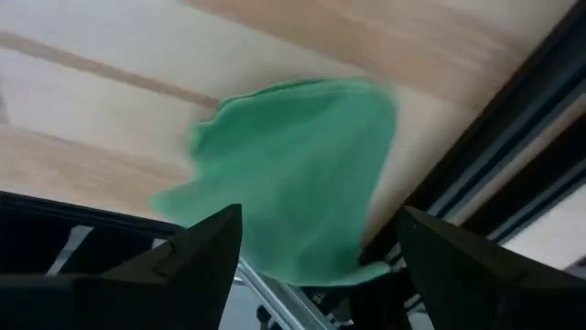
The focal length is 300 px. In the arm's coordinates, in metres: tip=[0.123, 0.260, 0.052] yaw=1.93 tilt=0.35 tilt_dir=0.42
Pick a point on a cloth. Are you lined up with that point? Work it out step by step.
Cloth: at (293, 173)
Going straight down, the gripper lands at: (311, 128)
Offset right in the picture ≈ -0.009 m
Offset up in the picture ≈ -0.029 m
Picture right, in the arm's axes = (cos(yaw), sin(yaw)) = (cos(1.93), sin(1.93)) = (-0.352, 0.936)
Picture up, in the arm's axes = (-sin(yaw), cos(yaw)) = (-0.936, -0.352)
Move = offset right · picture right + offset up · picture up = -0.009 · (-0.352, 0.936) + (-0.029) · (-0.936, -0.352) = (0.030, 0.002) m
Goal = tip + move = (0.123, 0.260) + (0.030, 0.002) = (0.153, 0.262) m
Distance to move = √(0.030² + 0.002²) = 0.030 m
Lined up (within 0.02 m)? 0.030 ≥ 0.02, so no
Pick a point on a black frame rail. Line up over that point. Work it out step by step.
Black frame rail: at (513, 119)
Going straight down, the gripper lands at: (311, 128)
Offset right in the picture ≈ 0.099 m
Offset up in the picture ≈ 0.009 m
Picture right, in the arm's axes = (cos(yaw), sin(yaw)) = (cos(1.93), sin(1.93)) = (-0.352, 0.936)
Picture up, in the arm's axes = (-sin(yaw), cos(yaw)) = (-0.936, -0.352)
Move = offset right · picture right + offset up · picture up = 0.099 · (-0.352, 0.936) + 0.009 · (-0.936, -0.352) = (-0.043, 0.089) m
Goal = tip + move = (0.123, 0.260) + (-0.043, 0.089) = (0.080, 0.349) m
Distance to move = √((-0.043)² + 0.089²) = 0.099 m
Lined up before the move (within 0.02 m)? 0.099 ≥ 0.02, so no
